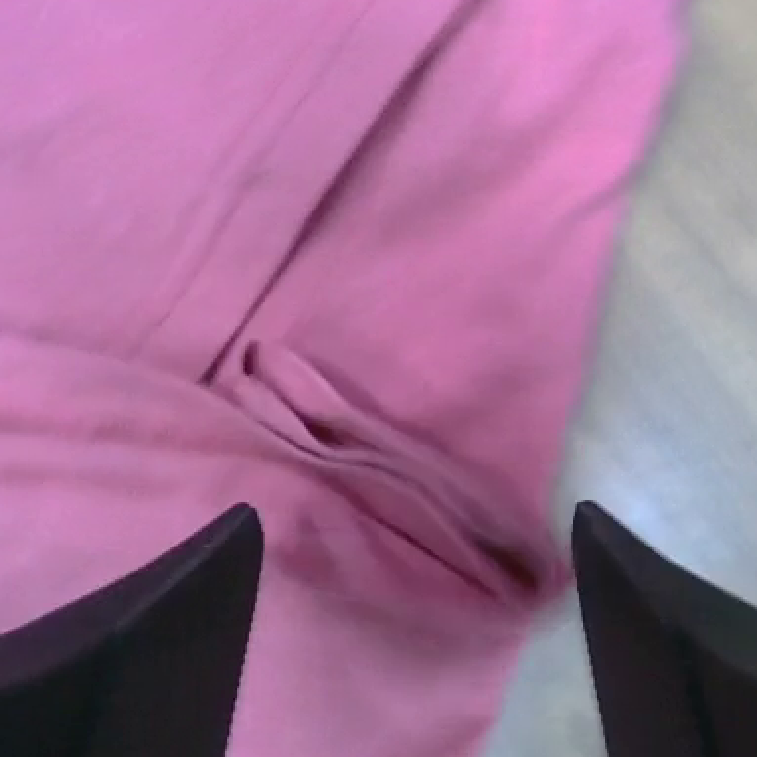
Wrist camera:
From the lens, the pink cloth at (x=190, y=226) is about 18.0 centimeters away.
The horizontal offset in the image from the tool tip to the pink cloth is 5.2 centimeters to the left.
